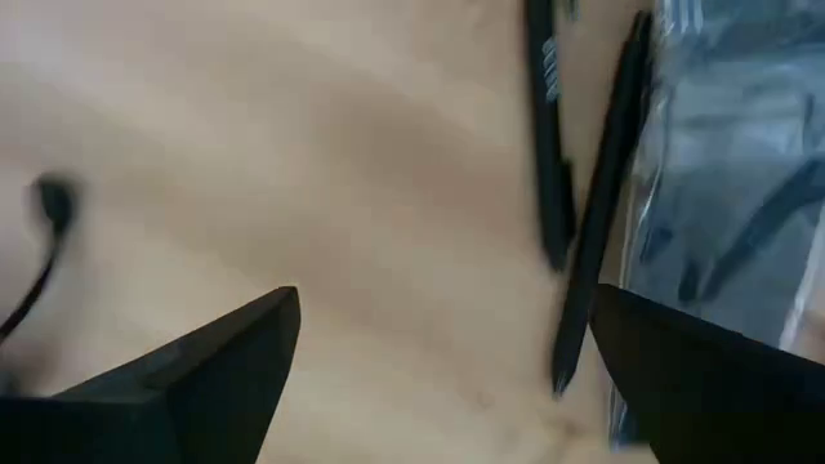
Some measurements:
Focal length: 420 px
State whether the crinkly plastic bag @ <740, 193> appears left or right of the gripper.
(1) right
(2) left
1

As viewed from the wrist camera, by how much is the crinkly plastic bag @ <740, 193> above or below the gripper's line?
1.7 centimeters up

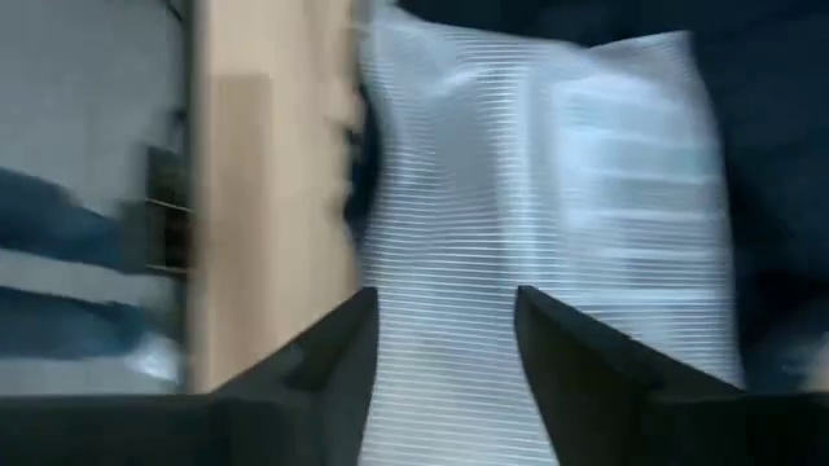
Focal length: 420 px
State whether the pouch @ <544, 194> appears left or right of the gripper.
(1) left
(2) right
2

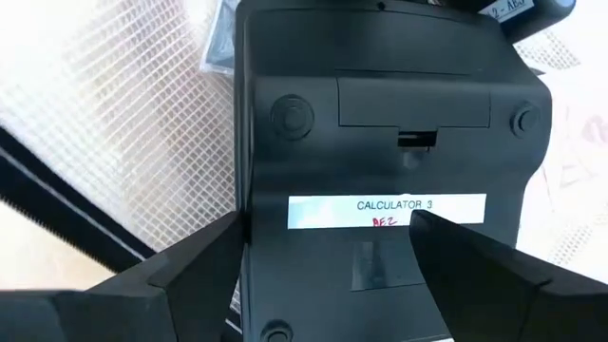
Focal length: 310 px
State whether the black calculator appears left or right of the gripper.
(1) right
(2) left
1

